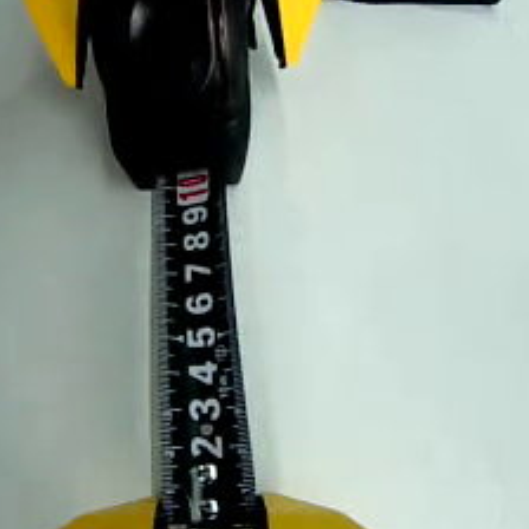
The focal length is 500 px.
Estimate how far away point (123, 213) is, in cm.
16.3
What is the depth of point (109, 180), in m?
0.169
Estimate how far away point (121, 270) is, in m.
0.155
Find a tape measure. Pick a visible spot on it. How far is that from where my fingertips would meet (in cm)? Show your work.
Where the fingertips would meet: pixel (231, 494), depth ≈ 12.5 cm
Tape measure: pixel (204, 461), depth ≈ 11.9 cm
Forward = object depth - fingertip depth = 11.9 - 12.5 = -0.6 cm
Right of the fingertips ≈ -0.7 cm
Down from the fingertips ≈ -1.3 cm
Total distance = √(forward² + right² + down²) = √((-0.6)² + (-0.7)² + (-1.3)²) = 1.6 cm
